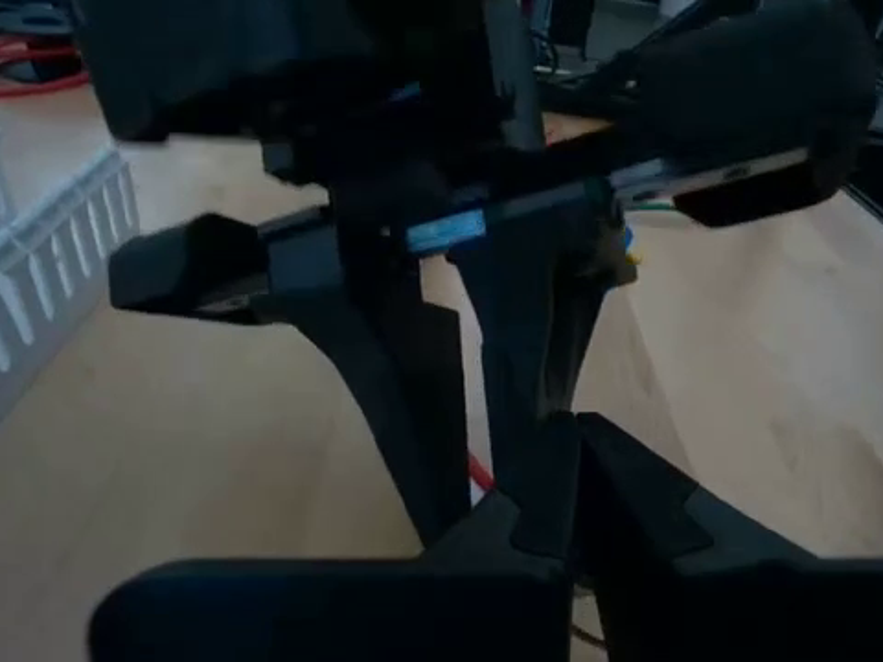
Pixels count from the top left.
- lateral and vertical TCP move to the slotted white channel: Left 173 mm, up 14 mm
